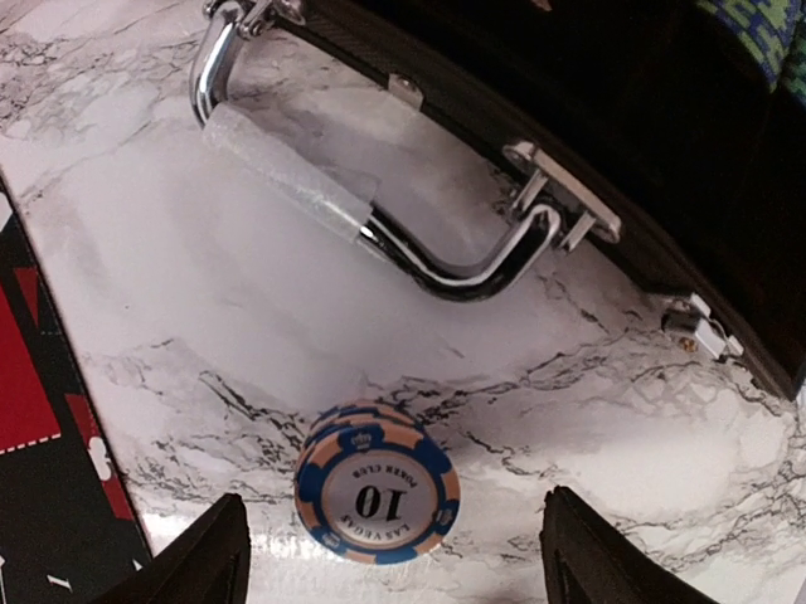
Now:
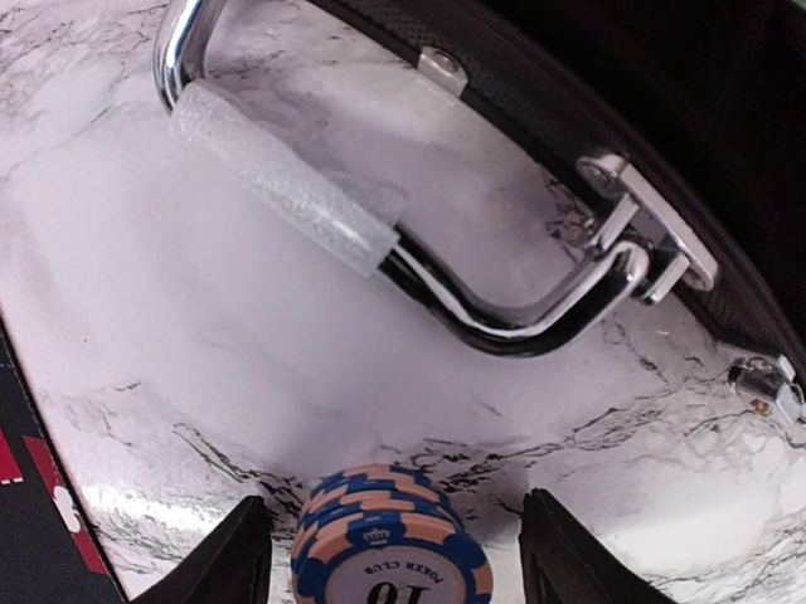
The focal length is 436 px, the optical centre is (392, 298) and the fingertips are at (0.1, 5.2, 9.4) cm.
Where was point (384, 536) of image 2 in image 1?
[367, 440]
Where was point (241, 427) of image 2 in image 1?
[255, 371]
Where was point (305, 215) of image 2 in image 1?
[305, 198]
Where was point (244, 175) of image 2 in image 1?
[261, 171]
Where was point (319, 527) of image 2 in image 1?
[316, 443]
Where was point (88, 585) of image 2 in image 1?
[113, 533]
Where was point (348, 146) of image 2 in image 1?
[337, 149]
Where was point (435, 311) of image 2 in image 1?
[403, 267]
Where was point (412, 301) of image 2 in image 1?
[385, 260]
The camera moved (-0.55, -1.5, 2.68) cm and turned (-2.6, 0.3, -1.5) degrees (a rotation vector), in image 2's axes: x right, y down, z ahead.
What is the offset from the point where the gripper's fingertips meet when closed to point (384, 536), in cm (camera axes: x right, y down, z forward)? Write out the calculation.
Same point in image 1: (367, 440)
Lens distortion: too large to triangulate
Depth ~ 7.1 cm
Right of the camera ~ -0.2 cm
Down from the camera ~ 4.3 cm
Offset = (right, down, depth) - fingertips = (-0.2, 4.3, 7.1) - (0.1, 5.2, 9.4) = (-0.3, -0.9, -2.3) cm
Between the fingers? maybe
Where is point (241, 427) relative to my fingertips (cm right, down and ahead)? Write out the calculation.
Same point in image 1: (255, 371)
Lens distortion: small
With the camera's turn undone = (255, 371) rotated by (2.6, -0.3, 1.5) degrees = (252, 347)
Shift in y = 347 - 427 = -80 px
Pixels from centre = 347 - 298 = 49 px
Depth = (focal length * move down - pixels from centre * move ahead) / shift = (436 * (-1.5) - 49 * 2.68) / (-80) = (-654 - 131.32) / (-80) = -785.32 / (-80) = 9.8 cm
Right of the camera ~ -3.7 cm
Down from the camera ~ 3.1 cm
Offset = (right, down, depth) - fingertips = (-3.7, 3.1, 9.8) - (0.1, 5.2, 9.4) = (-3.8, -2.1, 0.4) cm
Between the fingers? maybe
